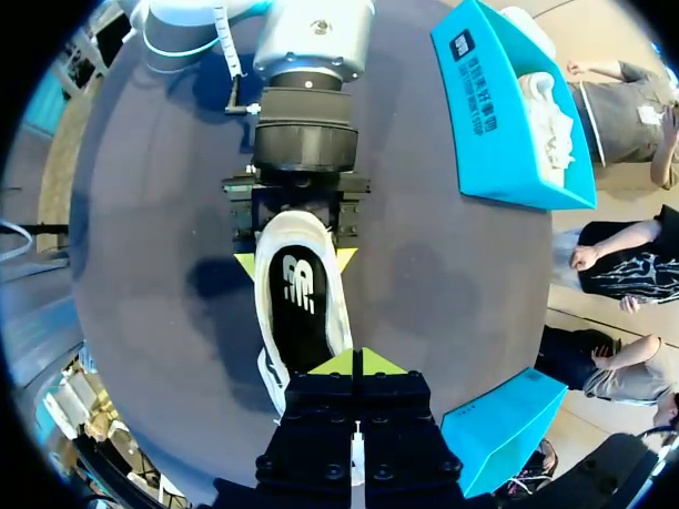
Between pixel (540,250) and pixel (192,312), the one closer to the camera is pixel (192,312).
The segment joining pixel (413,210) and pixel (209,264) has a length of 26.4 cm.
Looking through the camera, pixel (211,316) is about 24.7 cm away.
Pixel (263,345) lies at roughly 26.3 cm from the camera.
